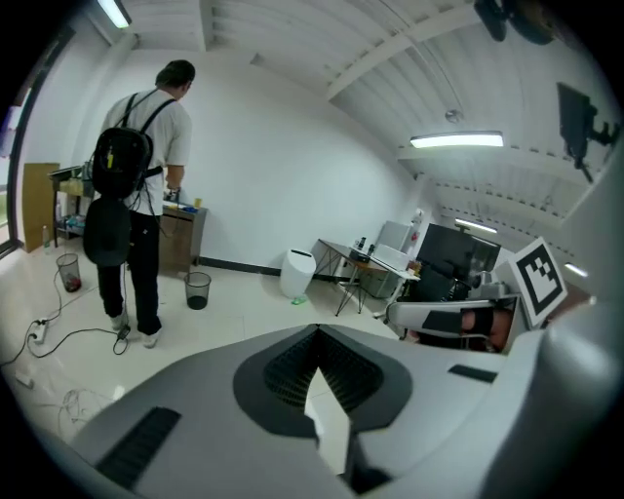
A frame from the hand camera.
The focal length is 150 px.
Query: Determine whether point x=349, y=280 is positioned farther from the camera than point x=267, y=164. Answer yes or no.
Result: Yes.
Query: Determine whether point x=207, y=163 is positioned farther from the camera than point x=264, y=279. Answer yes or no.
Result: No.
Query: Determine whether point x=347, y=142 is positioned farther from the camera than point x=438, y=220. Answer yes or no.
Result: No.
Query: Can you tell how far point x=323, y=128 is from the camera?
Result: The camera is 1.69 meters from point x=323, y=128.
